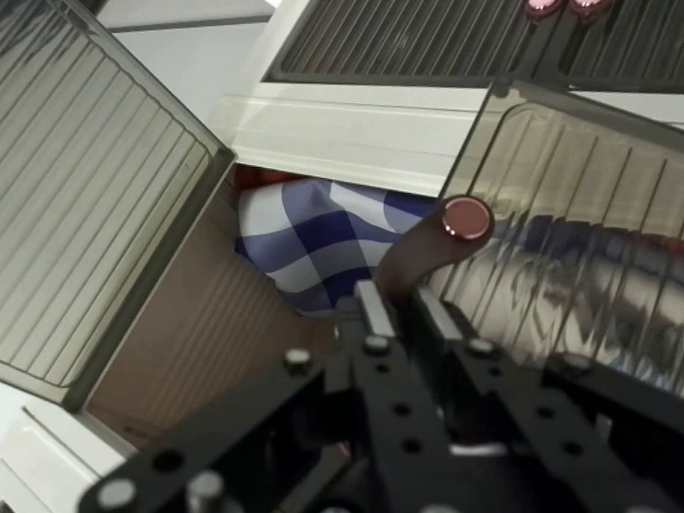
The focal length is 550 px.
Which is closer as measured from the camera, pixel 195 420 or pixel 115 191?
pixel 195 420

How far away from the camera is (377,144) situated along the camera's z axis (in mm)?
323

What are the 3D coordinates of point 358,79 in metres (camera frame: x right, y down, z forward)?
(0.010, -0.114, 0.357)

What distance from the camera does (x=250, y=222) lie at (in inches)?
16.78

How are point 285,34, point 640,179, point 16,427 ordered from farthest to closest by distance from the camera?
point 285,34 → point 16,427 → point 640,179

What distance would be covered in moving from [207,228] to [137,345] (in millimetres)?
104

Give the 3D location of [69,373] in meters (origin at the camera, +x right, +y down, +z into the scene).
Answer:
(-0.170, 0.073, 0.329)

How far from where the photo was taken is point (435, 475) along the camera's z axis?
82mm

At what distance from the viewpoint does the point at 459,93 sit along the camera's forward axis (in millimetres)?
312

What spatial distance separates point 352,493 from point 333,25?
36.9cm

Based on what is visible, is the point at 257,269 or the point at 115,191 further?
the point at 257,269

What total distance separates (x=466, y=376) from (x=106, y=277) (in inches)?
11.27

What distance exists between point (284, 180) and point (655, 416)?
32.9 cm

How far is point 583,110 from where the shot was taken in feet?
0.873

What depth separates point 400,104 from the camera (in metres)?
0.329

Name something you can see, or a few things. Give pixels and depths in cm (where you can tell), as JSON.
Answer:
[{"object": "see-through ribbed pane", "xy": [619, 213]}, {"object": "reddish-brown handle", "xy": [428, 246], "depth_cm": 16.5}]

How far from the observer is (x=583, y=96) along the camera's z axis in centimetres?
27.0

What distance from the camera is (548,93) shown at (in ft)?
0.915
